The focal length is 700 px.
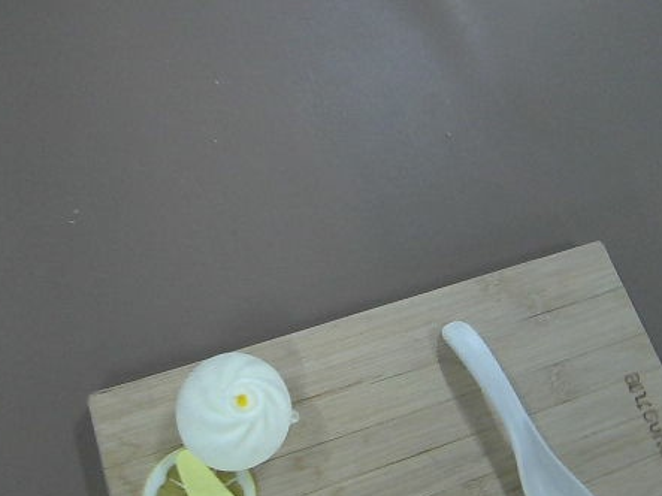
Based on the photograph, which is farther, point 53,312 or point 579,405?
point 579,405

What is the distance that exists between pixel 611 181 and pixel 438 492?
253mm

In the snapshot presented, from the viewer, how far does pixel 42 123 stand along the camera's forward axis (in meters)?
0.416

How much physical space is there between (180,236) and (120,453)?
5.15 inches

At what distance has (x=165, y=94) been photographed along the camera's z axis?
1.453ft

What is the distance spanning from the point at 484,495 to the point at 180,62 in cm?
32.4

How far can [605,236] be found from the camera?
476 millimetres

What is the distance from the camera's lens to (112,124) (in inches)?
16.82

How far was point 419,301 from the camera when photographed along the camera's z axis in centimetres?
41.6

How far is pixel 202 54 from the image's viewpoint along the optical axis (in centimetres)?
46.0

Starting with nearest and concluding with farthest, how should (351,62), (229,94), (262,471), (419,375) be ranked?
(262,471) < (419,375) < (229,94) < (351,62)

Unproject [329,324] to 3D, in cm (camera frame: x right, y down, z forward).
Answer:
(-0.1, 4.4, 39.8)

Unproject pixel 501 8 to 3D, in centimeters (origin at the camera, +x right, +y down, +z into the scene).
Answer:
(12.5, -17.7, 52.9)

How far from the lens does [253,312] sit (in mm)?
404

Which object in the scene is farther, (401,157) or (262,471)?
(401,157)

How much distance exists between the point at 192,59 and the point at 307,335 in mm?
201

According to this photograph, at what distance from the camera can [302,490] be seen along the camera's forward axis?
0.360 m

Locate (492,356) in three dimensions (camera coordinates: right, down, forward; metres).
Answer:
(0.091, 0.062, 0.399)

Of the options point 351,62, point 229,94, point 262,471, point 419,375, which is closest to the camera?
point 262,471

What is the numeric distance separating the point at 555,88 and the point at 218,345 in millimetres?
306

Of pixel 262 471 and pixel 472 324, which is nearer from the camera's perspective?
pixel 262 471

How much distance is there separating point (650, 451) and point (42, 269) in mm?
366

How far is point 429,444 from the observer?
0.384m
